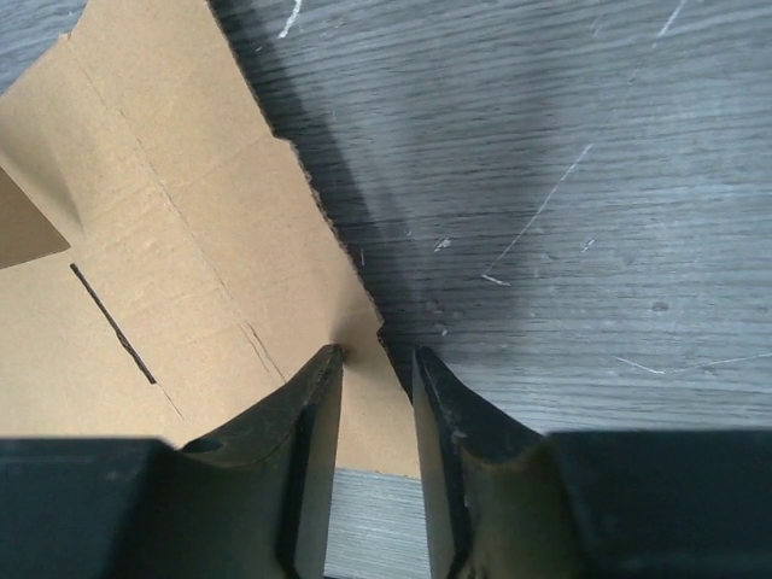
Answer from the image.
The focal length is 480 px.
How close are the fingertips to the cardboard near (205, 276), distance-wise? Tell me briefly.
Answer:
6.7 centimeters away.
